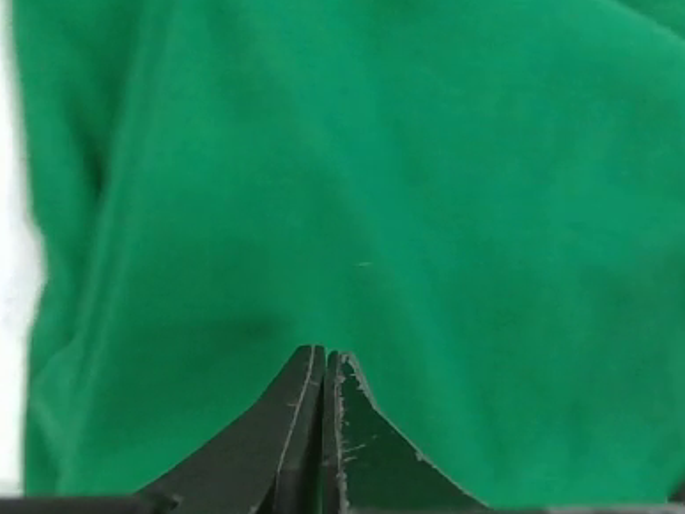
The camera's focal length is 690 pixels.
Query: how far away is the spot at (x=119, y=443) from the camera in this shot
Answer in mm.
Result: About 170 mm
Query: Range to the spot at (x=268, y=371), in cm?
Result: About 18.3 cm
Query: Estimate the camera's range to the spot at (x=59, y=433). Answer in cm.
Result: About 17.4 cm
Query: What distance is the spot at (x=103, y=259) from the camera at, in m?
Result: About 0.162 m
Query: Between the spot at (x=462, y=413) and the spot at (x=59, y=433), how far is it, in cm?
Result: About 11.1 cm
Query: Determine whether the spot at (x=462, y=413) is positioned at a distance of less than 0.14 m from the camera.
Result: No
